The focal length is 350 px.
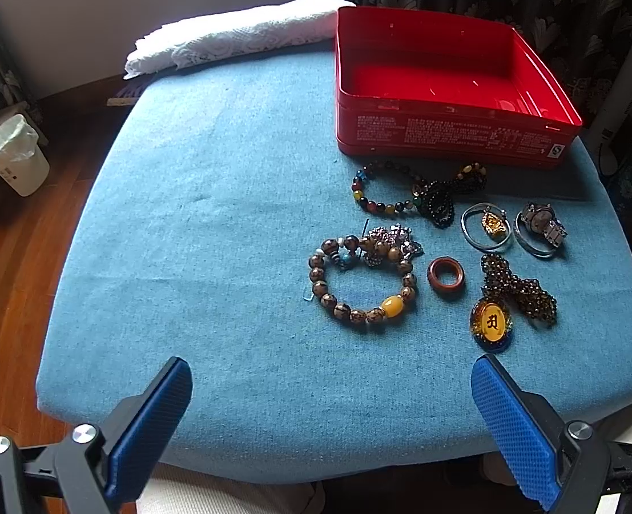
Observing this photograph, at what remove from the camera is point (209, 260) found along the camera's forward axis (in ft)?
0.889

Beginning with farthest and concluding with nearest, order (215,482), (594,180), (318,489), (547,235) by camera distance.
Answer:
(318,489)
(594,180)
(547,235)
(215,482)

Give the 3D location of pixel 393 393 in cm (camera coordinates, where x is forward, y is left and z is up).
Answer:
(21.3, -5.0, -9.0)

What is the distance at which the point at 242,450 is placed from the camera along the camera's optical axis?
0.203 metres

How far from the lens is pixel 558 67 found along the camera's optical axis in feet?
2.972

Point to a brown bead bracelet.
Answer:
[361,281]

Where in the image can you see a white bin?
[16,152]

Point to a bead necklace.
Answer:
(492,324)

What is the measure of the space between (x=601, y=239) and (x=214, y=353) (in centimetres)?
36.3

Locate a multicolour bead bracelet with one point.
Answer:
(384, 192)

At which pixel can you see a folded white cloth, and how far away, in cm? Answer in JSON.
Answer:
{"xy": [230, 35], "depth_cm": 40.1}

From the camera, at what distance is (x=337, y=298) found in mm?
250

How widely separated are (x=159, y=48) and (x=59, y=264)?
0.823 meters

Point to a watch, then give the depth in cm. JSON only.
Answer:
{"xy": [541, 227], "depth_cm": 26.1}

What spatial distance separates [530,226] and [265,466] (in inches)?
11.22

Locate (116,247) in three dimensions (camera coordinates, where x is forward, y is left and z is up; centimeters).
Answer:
(28.2, 18.1, 0.9)

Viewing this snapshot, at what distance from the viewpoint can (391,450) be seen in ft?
0.648

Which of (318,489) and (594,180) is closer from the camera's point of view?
(594,180)

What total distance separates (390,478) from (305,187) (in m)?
0.599

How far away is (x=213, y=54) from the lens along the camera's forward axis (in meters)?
0.414

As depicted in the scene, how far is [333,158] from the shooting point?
31.9 cm

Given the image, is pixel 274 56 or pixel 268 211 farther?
pixel 274 56

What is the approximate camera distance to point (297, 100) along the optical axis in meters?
0.365
